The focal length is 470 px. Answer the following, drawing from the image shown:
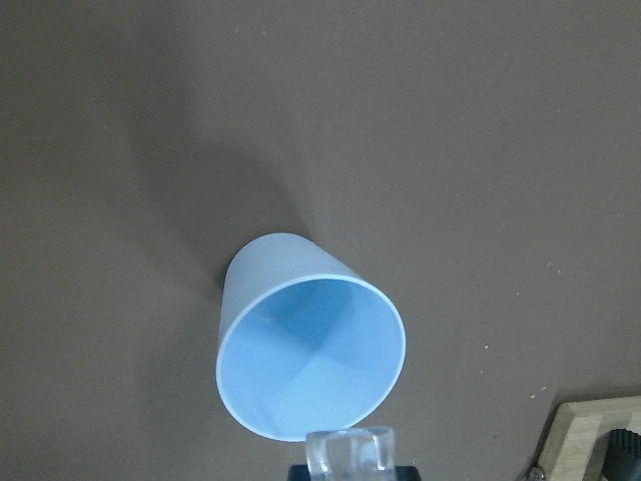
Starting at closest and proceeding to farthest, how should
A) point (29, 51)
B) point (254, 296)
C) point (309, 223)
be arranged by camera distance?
point (254, 296), point (29, 51), point (309, 223)

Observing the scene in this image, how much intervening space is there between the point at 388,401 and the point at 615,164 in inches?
8.44

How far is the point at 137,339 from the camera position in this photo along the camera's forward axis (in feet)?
0.817

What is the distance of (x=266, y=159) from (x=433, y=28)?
109 mm

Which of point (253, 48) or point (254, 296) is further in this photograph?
point (253, 48)

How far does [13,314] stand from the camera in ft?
0.744

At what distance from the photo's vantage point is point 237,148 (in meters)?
0.231

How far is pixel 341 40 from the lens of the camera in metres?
0.228

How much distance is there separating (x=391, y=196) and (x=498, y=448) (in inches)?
9.05

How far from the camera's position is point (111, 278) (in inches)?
9.23

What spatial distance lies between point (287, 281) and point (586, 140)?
0.740ft

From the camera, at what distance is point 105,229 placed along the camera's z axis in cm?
22.6

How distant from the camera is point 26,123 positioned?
20.2 cm

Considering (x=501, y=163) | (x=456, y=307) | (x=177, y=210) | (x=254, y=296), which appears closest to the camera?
(x=254, y=296)

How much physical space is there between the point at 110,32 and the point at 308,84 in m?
0.091

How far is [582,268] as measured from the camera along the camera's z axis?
322 mm

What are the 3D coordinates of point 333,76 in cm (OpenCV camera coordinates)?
(0.6, -8.3, 23.3)

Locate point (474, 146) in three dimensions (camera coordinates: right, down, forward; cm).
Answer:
(8.8, -5.5, 26.8)

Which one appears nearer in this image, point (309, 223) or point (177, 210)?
point (177, 210)

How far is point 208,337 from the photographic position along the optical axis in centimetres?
26.0

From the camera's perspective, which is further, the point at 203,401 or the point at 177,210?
the point at 203,401

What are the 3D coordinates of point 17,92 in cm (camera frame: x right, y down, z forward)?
(-12.9, -6.4, 19.8)

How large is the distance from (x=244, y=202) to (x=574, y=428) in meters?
0.304
